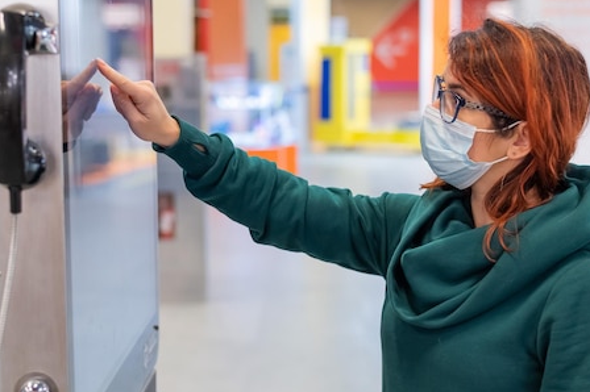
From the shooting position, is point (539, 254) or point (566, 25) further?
point (566, 25)

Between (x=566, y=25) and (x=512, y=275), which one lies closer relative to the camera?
(x=512, y=275)

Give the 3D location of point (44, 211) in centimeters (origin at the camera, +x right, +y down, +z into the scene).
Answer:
(-29, 2, 101)

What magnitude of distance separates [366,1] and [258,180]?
27834 millimetres

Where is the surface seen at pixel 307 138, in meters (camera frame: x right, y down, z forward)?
(0.22, -1.02, 15.67)

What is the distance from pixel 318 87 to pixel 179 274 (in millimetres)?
10719

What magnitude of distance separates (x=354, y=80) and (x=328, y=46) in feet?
2.52

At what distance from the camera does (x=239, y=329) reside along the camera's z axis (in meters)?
4.61

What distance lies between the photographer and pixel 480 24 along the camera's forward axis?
4.89 feet

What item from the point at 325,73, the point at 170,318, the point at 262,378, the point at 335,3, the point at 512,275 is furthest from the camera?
the point at 335,3

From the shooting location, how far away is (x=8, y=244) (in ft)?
3.30

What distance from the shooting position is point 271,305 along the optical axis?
507 centimetres

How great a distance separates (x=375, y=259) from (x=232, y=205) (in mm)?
314

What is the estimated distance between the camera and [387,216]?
1686 millimetres

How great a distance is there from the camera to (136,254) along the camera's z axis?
1.56 metres

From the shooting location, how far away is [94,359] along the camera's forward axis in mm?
1216

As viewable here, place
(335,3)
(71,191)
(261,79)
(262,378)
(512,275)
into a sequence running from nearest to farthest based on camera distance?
(71,191), (512,275), (262,378), (261,79), (335,3)

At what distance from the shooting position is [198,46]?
7.76 m

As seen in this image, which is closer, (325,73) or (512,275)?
(512,275)

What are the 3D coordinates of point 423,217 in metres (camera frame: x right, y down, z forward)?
(0.22, 0.04, 1.48)

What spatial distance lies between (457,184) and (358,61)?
561 inches

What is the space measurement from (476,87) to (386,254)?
43 cm

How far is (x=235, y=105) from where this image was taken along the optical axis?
10.1 meters
